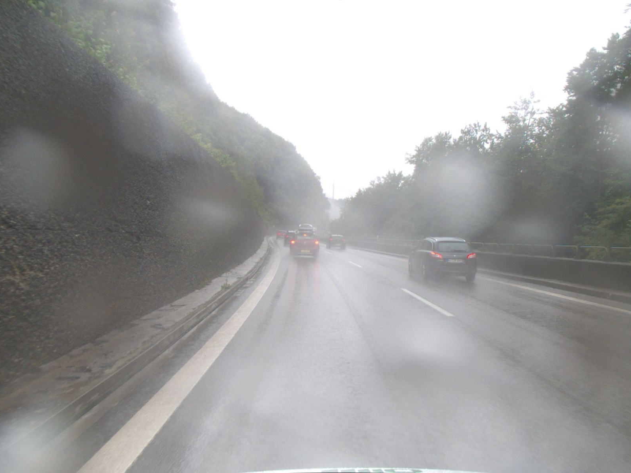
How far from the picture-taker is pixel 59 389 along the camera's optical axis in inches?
227

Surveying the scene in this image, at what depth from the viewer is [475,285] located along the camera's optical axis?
66.4ft

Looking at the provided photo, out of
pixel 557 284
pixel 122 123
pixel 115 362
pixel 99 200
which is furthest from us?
pixel 557 284

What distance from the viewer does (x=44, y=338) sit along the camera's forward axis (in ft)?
21.6

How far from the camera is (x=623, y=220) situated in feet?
91.6

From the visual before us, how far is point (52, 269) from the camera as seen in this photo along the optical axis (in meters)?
7.39

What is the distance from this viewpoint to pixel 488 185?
67024 millimetres

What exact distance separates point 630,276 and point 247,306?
10.1 meters

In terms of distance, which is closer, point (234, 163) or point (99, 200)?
point (99, 200)

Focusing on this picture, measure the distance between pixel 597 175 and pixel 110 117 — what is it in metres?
43.1

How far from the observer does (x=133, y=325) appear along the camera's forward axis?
9.34 meters

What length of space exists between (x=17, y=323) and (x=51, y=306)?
93cm

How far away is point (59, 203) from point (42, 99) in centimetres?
139

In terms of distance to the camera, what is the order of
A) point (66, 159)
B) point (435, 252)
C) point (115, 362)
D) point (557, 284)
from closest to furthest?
point (115, 362), point (66, 159), point (557, 284), point (435, 252)

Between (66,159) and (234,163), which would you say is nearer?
(66,159)

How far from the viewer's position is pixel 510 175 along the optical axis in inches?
2184

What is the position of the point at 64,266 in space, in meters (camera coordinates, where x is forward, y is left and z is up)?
(7.58, 2.94, -0.34)

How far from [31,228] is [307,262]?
1156 inches

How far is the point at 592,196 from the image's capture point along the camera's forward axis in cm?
4965

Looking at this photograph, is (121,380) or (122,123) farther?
(122,123)

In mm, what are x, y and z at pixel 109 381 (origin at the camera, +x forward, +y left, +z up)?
(6237, 1985, -1334)

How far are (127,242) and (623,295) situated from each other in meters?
11.8

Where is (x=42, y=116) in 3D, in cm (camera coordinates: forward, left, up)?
(827, 348, 147)
